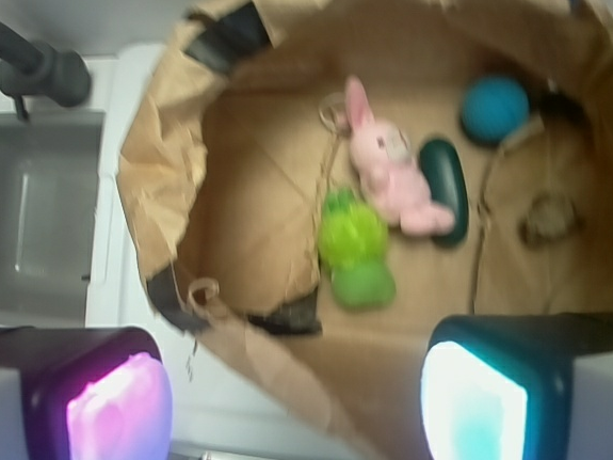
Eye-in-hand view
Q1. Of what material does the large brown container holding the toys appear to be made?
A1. Brown paper

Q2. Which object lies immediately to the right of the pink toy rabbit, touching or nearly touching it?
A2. The dark green oblong object

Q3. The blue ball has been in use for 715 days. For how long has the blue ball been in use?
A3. The blue ball has been in use for 715 days.

Q4. Estimate the camera's range to the pink plush bunny at 391,169.
A4. 20.6 cm

Q5. Distance from camera: which is greater, the round brown paper basin at 163,178 or the blue ball at 493,110?
A5. the blue ball

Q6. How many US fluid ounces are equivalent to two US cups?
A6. 16 US fluid ounces

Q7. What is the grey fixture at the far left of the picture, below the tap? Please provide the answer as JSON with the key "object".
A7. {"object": "sink"}

